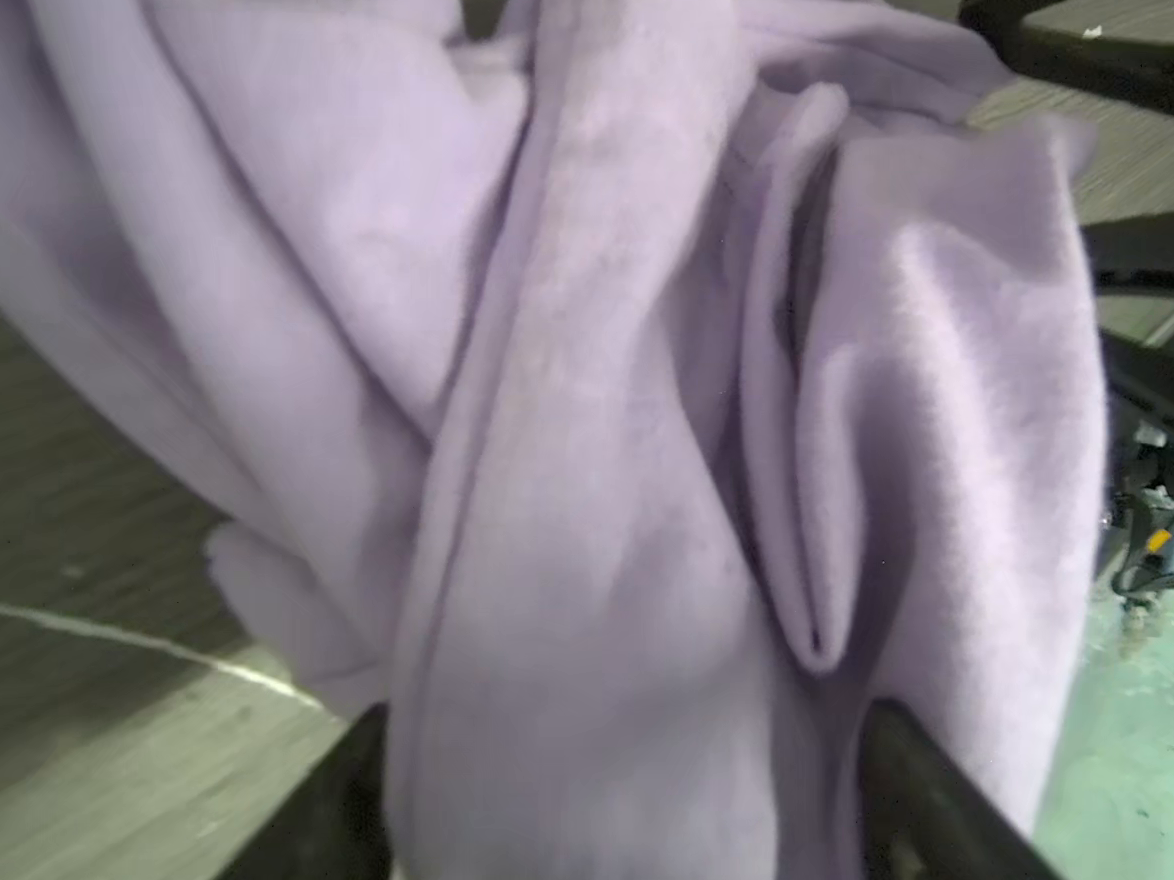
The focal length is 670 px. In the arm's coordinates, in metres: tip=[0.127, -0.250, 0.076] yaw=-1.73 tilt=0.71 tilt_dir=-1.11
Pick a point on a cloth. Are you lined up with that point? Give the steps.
Cloth: at (579, 309)
Spot straight below the gripper: (617, 749)
Offset right in the picture ≈ -0.007 m
Offset up in the picture ≈ 0.058 m
Picture right, in the arm's axes = (cos(yaw), sin(yaw)) = (cos(-1.73), sin(-1.73)) = (-0.159, -0.987)
Picture up, in the arm's axes = (-sin(yaw), cos(yaw)) = (0.987, -0.159)
Move = offset right × picture right + offset up × picture up = -0.007 × (-0.159, -0.987) + 0.058 × (0.987, -0.159) = (0.058, -0.002) m
Goal = tip + move = (0.127, -0.250) + (0.058, -0.002) = (0.185, -0.252) m
Length of the move = √(0.058² + (-0.002)²) = 0.058 m
Lined up (within 0.02 m)? 0.058 ≥ 0.02, so no
